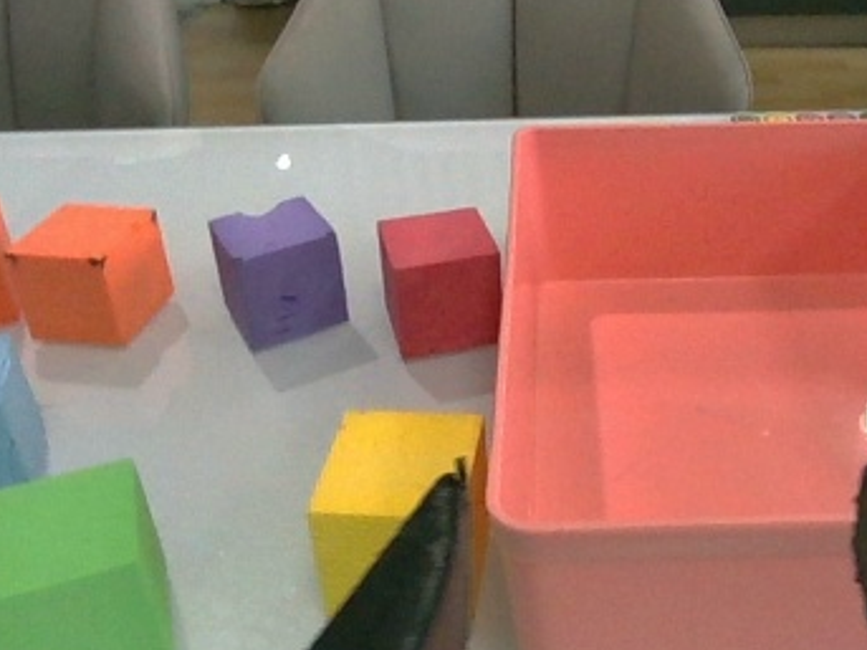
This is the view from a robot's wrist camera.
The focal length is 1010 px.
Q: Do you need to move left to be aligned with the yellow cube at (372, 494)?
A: Yes.
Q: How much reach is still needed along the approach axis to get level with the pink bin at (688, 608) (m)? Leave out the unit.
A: 0.154
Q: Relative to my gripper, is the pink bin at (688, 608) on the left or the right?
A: right
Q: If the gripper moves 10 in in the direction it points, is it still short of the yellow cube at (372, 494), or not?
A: No.
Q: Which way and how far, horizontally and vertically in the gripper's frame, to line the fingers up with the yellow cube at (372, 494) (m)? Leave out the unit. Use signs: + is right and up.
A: (-0.072, -0.198)
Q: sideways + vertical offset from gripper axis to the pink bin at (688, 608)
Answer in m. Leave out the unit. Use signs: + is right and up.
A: (0.041, -0.194)
